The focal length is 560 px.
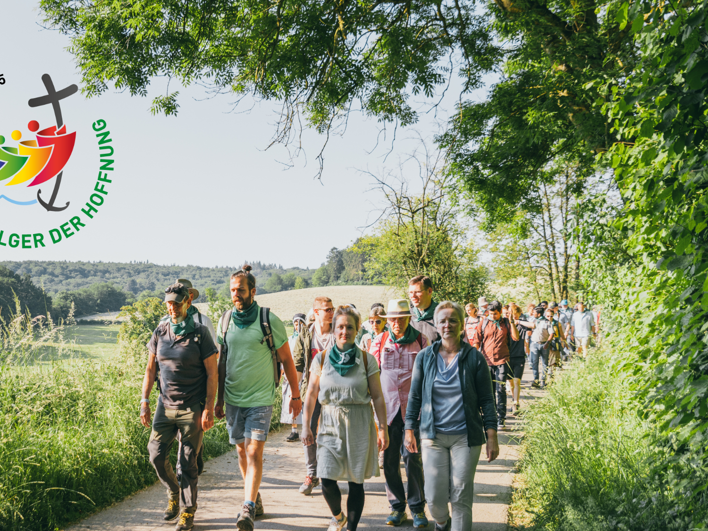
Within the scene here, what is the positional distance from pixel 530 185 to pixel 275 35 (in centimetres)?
644

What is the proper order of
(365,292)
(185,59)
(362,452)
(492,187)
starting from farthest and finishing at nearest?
(365,292) → (492,187) → (185,59) → (362,452)

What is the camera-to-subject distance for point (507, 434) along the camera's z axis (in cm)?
792

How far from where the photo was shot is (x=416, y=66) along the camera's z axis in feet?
31.3

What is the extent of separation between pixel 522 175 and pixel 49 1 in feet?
30.2

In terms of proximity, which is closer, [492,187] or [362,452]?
[362,452]

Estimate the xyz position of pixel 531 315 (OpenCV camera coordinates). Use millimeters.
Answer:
(4863, 1367, 15731)

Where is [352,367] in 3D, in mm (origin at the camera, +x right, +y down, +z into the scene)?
(-12, 786, 4303)

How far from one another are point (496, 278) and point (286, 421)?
27.0m

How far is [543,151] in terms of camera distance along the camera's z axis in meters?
10.9

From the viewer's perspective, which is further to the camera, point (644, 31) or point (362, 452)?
point (362, 452)

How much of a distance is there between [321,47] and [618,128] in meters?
5.40

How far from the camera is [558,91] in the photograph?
9028 millimetres

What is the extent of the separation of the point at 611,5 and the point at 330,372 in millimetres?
3989

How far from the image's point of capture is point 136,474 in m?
5.58

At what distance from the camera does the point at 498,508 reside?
5063mm

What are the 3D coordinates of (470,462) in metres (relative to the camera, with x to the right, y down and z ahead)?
(0.82, 1.40, 4.01)

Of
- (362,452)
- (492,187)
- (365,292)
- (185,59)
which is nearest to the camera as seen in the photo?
(362,452)

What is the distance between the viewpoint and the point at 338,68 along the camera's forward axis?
9508 millimetres

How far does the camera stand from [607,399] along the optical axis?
6645 millimetres

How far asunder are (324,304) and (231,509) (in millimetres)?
2374

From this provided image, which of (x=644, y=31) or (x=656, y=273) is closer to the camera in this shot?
(x=644, y=31)

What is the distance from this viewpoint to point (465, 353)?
4.21m
